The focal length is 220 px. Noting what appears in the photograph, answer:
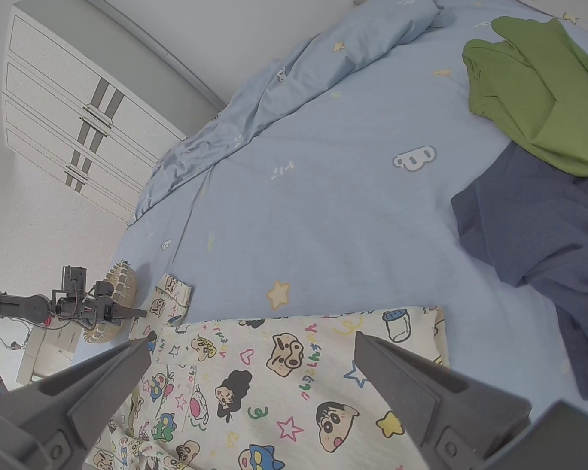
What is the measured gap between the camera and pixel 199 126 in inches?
50.53

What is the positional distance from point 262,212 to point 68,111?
1.713 m

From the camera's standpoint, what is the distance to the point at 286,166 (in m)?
0.408

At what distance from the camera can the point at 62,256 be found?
1920mm

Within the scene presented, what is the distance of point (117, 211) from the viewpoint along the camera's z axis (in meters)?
1.824

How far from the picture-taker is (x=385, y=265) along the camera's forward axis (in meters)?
0.218

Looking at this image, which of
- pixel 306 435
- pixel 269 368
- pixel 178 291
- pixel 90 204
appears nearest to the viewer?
pixel 306 435

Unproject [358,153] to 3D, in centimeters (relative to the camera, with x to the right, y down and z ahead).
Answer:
(9.7, -11.6, 31.5)

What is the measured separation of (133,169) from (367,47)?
1696 mm

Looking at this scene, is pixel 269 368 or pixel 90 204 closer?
pixel 269 368

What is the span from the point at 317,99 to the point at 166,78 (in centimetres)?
131.0

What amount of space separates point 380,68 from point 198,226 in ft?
1.785

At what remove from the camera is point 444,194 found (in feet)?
0.706

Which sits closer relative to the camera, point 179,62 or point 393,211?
point 393,211

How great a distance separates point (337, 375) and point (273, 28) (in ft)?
5.411

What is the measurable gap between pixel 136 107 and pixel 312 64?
1.123 m

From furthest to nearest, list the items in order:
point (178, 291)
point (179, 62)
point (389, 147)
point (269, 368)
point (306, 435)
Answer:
point (179, 62)
point (178, 291)
point (389, 147)
point (269, 368)
point (306, 435)

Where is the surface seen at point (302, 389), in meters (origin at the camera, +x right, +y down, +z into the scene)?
(0.013, 0.149, 0.192)

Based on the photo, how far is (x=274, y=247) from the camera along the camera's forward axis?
1.044 ft

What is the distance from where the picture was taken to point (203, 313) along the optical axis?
329 mm

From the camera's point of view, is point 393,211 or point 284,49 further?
point 284,49

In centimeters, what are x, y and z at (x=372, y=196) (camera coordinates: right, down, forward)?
(9.6, -4.6, 26.8)

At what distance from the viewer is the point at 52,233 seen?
1.825 m
